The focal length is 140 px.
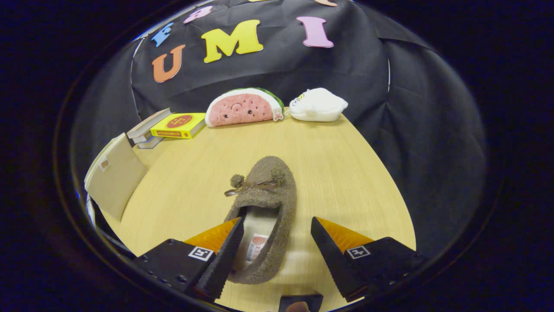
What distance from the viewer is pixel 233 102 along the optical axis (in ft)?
1.44

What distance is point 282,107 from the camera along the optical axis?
0.50m

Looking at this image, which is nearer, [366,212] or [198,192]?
[366,212]

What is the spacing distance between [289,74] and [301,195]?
0.70m

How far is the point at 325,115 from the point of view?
1.399 ft

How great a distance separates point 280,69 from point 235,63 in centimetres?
26.0

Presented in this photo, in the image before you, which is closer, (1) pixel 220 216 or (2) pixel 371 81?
(1) pixel 220 216

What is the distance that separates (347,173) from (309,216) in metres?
0.14

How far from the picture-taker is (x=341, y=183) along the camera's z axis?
25.0 cm

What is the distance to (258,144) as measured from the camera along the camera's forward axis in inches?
15.40

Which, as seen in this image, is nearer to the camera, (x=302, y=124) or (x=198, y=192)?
(x=198, y=192)

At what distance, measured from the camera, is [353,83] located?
0.61 m

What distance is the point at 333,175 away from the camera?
0.27 m

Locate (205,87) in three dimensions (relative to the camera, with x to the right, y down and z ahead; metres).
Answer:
(-0.457, -0.491, 0.645)

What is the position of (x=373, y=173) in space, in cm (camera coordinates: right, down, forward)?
(20.5, 3.8, 26.0)

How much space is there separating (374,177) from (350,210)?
0.11 m

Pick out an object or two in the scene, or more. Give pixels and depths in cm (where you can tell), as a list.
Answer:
- wooden desk [346, 173]: 26.9 cm
- brown fuzzy slipper [266, 208]
- beige storage box [114, 175]
- watermelon plush [243, 107]: 44.7 cm
- white plush [318, 105]: 41.5 cm

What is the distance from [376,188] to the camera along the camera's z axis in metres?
0.22
